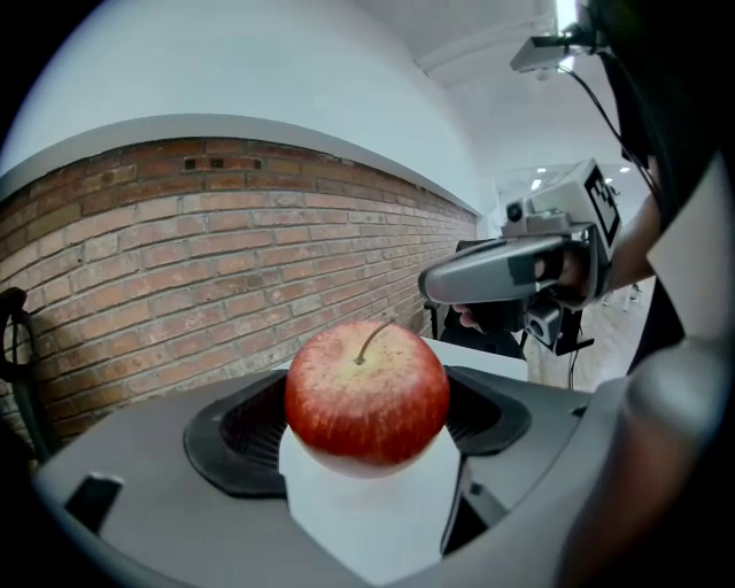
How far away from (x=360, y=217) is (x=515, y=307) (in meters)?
0.667

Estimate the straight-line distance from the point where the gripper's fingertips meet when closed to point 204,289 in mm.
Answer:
478

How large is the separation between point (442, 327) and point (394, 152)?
118.1 centimetres

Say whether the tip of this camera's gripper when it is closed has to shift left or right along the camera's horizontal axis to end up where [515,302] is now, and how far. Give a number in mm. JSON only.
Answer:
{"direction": "right", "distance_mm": 129}

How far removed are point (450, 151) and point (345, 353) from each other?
1.817 meters

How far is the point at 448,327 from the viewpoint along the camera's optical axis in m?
1.214

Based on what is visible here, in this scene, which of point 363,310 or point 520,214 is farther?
point 363,310

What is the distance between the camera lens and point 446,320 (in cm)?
122.7

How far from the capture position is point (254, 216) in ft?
1.365

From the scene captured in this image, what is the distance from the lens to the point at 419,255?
106.3cm

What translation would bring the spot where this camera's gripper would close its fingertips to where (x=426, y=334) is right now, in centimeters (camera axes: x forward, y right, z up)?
(110.2, 43.8, -26.9)

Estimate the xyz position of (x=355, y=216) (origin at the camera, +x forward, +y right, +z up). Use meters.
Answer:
(0.675, -0.043, 0.306)

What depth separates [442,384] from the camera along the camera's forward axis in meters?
0.062

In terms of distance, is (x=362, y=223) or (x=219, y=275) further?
(x=362, y=223)

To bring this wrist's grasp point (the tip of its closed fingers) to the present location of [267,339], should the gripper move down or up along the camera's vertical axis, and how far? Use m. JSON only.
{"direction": "down", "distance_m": 0.091}

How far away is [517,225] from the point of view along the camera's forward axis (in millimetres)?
126

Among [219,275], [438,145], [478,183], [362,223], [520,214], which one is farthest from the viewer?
[478,183]

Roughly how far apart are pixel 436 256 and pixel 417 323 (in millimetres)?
547

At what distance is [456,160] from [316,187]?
1526mm

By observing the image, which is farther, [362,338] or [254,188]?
[254,188]

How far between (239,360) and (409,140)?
1158 mm

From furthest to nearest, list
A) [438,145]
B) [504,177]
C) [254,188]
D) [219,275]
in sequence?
[504,177] → [438,145] → [254,188] → [219,275]

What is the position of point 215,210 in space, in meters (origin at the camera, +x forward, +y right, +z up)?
(0.340, -0.390, 0.208)

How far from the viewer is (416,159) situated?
0.748m

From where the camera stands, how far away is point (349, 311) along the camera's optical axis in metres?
0.685

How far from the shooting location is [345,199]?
2.068 ft

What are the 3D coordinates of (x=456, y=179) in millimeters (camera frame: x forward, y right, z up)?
(1231, 773, 953)
